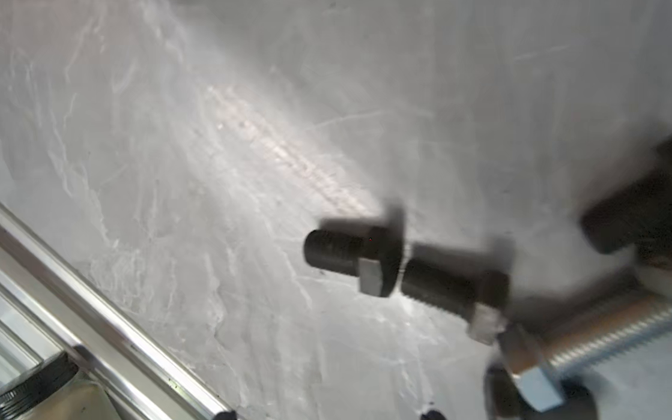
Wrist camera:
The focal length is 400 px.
3D dist the spot at (199, 192) to the spot at (667, 20) - 6 inches.
far object the spot at (199, 192) vs the spot at (28, 372) - The spot at (28, 372).
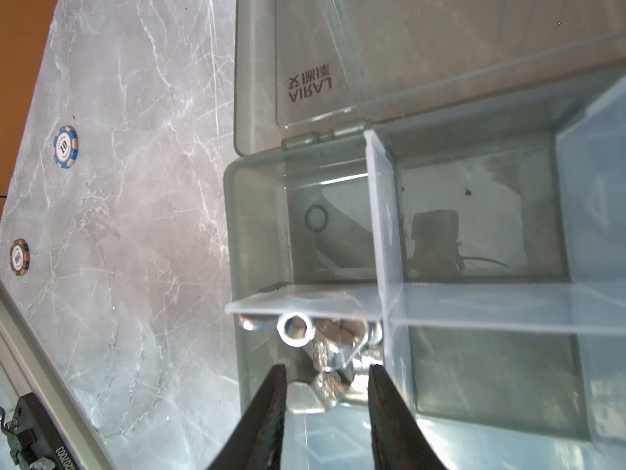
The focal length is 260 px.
3D dist the spot at (54, 27) to the spot at (265, 372) - 16 inches.
far object the spot at (481, 172) vs the spot at (159, 283) - The spot at (159, 283).
